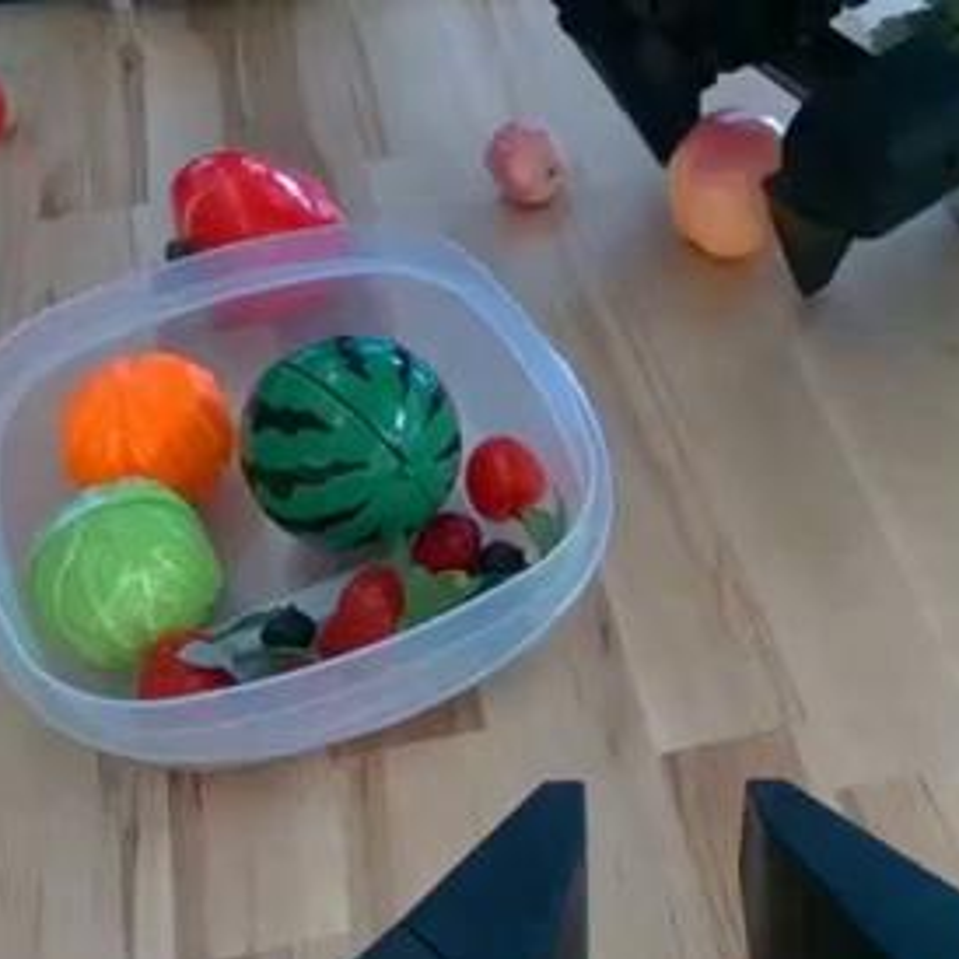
Question: For the small red berry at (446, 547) to end up at the small pink fruit at (733, 145), does it shift right or left?
Answer: right

Question: Based on the image, is the small watermelon more than 120 mm across?
Answer: no

Question: The small watermelon is the goal: which vertical direction on screen gets the small pink fruit at (733, 145) there?
Answer: down

Question: Where is the small red berry vertically in the frame compared to the small pink fruit at (733, 145), up or down?
Answer: down

Question: The small pink fruit at (733, 145) is where the small watermelon has to end up. Which way does it move, left or right?
Answer: right

